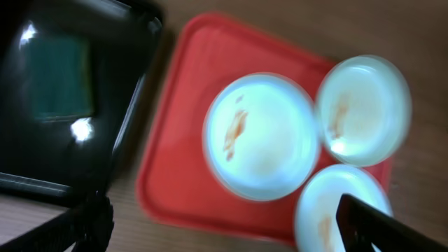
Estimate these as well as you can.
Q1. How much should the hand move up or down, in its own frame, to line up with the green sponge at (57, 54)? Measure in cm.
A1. up: 3.3

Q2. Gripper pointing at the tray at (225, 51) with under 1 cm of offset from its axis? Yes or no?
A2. no

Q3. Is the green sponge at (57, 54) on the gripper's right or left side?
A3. left

